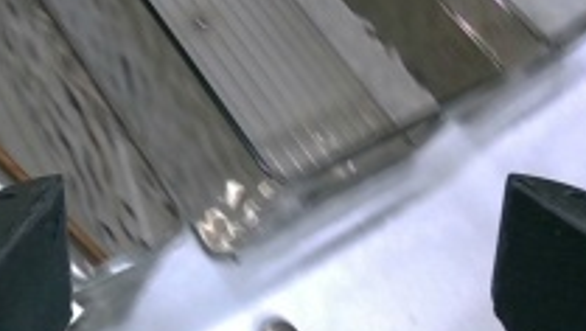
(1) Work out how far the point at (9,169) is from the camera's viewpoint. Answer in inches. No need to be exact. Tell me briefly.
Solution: Approximately 10 in.
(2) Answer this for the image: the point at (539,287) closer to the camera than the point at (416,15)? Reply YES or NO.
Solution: YES
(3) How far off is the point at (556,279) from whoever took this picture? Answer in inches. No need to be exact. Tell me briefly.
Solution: The camera is 3 in from the point at (556,279).
